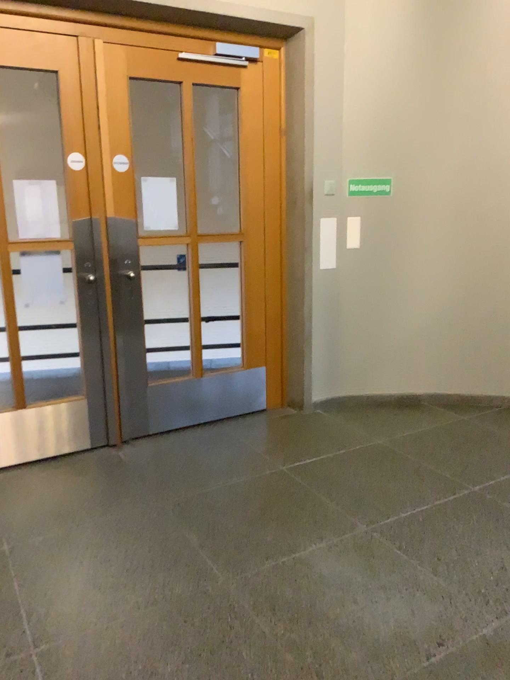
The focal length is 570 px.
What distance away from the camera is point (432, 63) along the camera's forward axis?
3.58 metres

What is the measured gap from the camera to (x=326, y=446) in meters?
3.33

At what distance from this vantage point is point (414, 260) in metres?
3.85

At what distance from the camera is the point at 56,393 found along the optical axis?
3.54 meters

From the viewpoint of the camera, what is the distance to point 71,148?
9.78 ft

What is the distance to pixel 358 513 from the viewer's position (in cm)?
260

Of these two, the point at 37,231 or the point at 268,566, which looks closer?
the point at 268,566

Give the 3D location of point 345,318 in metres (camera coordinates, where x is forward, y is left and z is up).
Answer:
(3.91, -0.63, 0.09)

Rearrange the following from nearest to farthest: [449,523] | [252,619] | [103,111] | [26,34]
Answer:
[252,619] → [449,523] → [26,34] → [103,111]

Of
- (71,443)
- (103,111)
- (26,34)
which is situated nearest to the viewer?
(26,34)

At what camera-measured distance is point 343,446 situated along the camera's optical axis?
333cm

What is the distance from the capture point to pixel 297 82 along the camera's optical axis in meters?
3.41

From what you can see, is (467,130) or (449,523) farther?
(467,130)

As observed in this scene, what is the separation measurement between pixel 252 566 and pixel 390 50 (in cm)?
312

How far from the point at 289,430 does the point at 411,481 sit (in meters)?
0.93

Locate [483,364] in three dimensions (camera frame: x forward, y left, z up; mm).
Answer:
(3963, -1602, -219)

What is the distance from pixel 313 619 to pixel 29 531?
4.27 ft

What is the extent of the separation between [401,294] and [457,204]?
69cm

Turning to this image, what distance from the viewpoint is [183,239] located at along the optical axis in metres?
3.41

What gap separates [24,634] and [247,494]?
3.84 ft

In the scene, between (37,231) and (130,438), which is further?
(130,438)

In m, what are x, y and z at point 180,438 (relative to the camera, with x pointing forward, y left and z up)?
(3.48, 0.45, -0.65)

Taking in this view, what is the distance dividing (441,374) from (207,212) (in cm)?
198
